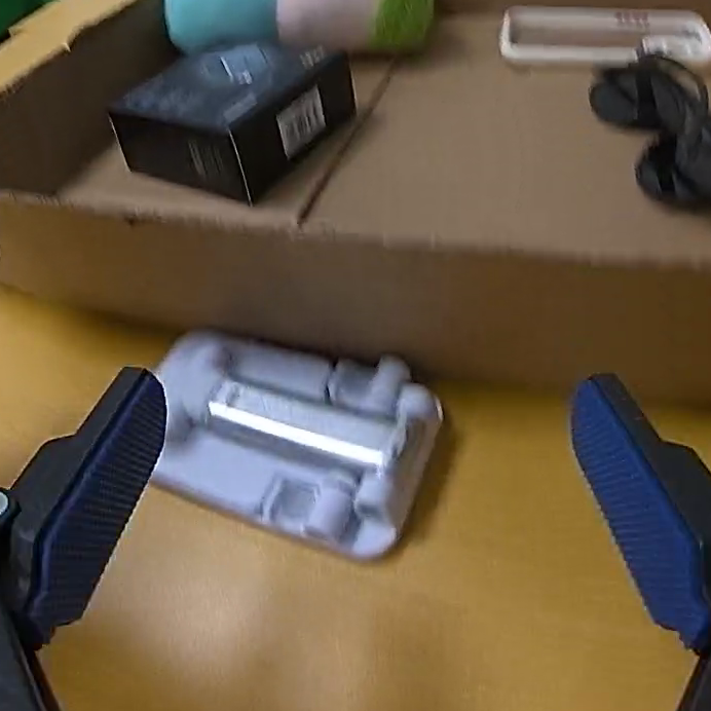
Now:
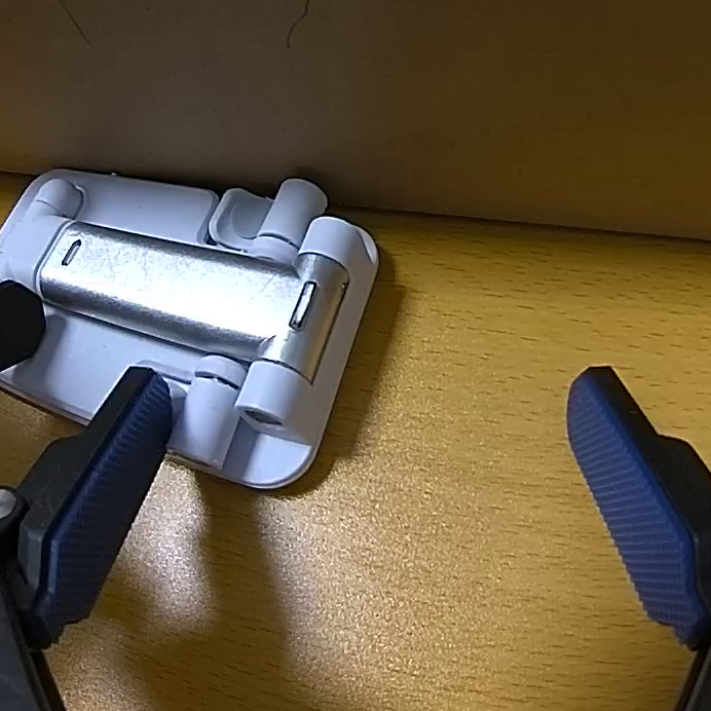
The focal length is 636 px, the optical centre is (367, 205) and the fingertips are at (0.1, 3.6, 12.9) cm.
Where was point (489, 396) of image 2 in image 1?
[525, 503]
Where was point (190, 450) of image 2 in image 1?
[317, 531]
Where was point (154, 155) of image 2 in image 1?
[281, 327]
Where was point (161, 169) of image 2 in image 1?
[287, 337]
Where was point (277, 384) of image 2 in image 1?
[379, 490]
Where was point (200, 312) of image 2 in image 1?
[327, 444]
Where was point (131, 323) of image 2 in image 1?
[276, 448]
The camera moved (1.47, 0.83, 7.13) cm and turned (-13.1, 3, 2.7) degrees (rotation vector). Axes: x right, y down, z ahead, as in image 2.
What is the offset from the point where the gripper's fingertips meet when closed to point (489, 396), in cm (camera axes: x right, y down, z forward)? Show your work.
Same point in image 1: (525, 503)
Lens distortion: too large to triangulate
Depth by eye ~ 12.4 cm
Right of the camera ~ 2.5 cm
Down from the camera ~ 3.9 cm
Offset = (right, down, depth) - fingertips = (2.5, 3.9, 12.4) - (0.1, 3.6, 12.9) = (2.4, 0.3, -0.5) cm
If I closed now, would that point be between the fingertips? maybe
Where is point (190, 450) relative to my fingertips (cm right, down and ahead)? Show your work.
Same point in image 1: (317, 531)
Lens distortion: too large to triangulate
Depth by eye ~ 11.0 cm
Right of the camera ~ -3.3 cm
Down from the camera ~ 4.6 cm
Offset = (right, down, depth) - fingertips = (-3.3, 4.6, 11.0) - (0.1, 3.6, 12.9) = (-3.4, 1.0, -1.9) cm
If I closed now, would that point be between the fingertips? maybe
